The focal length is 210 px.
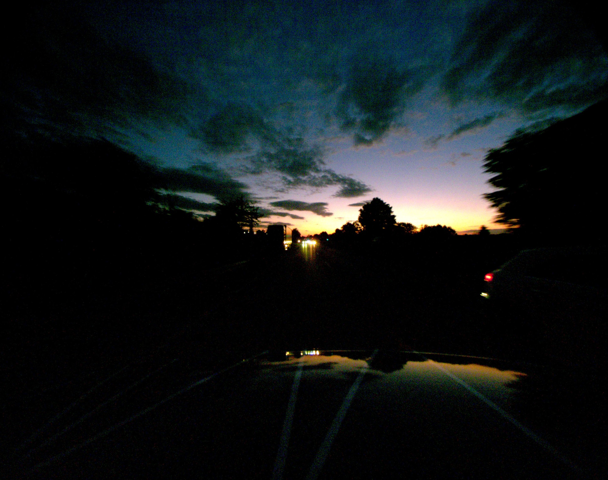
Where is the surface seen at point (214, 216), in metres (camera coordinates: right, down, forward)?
(-16.71, -4.65, 39.16)

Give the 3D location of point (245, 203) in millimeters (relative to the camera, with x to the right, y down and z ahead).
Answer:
(-11804, -7587, 41966)

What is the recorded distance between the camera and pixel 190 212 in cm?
2719

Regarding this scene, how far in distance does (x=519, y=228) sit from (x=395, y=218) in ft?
142

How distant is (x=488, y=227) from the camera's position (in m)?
34.2

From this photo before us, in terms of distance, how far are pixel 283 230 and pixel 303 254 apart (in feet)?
24.1

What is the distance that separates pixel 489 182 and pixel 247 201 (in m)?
36.3

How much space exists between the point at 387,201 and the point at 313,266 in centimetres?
5547

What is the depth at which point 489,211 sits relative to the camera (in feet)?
72.8

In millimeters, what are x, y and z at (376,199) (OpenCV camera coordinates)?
(20366, -12113, 60801)

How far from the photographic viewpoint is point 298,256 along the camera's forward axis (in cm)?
2148

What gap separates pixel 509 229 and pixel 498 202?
3104 millimetres

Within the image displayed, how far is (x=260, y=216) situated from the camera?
141ft

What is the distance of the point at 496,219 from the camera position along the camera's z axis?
21414 mm

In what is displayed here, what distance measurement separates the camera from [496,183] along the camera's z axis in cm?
2071

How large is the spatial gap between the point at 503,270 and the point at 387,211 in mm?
59767

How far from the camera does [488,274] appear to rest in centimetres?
311

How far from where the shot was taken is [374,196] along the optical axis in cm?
6087
